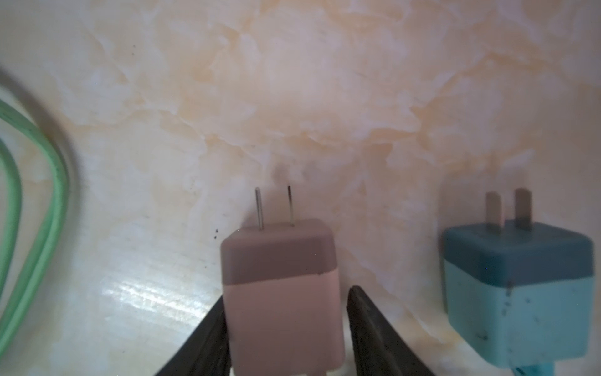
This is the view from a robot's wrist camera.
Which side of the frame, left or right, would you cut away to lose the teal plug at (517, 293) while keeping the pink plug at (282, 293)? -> Right
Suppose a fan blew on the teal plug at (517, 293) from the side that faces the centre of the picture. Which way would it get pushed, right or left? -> Right
